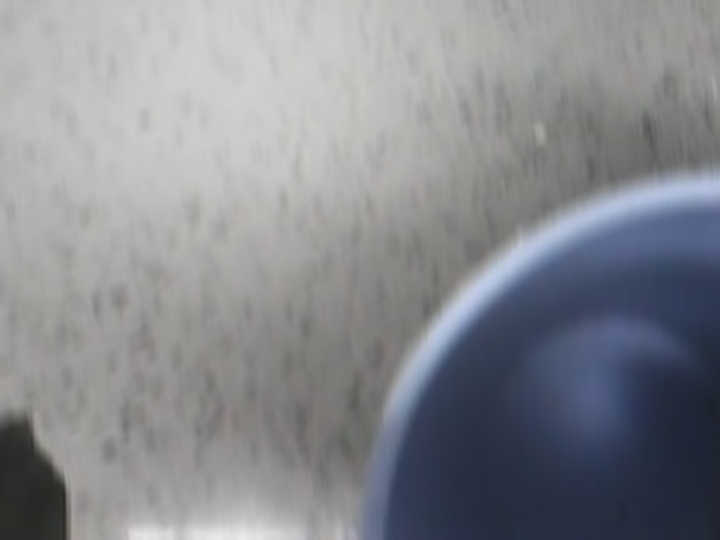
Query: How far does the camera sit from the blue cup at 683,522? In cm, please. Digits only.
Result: 21.9
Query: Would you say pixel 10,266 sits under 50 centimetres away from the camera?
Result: yes
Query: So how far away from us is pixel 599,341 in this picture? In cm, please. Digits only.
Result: 22.2
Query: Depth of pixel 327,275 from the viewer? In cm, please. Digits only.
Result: 23.1
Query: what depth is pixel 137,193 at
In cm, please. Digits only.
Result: 23.7
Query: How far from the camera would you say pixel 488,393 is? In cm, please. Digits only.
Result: 22.4
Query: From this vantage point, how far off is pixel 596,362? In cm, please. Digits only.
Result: 22.3
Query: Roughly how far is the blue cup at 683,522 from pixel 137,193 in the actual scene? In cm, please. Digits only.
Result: 12.6
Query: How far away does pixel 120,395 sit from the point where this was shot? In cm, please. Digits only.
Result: 23.4
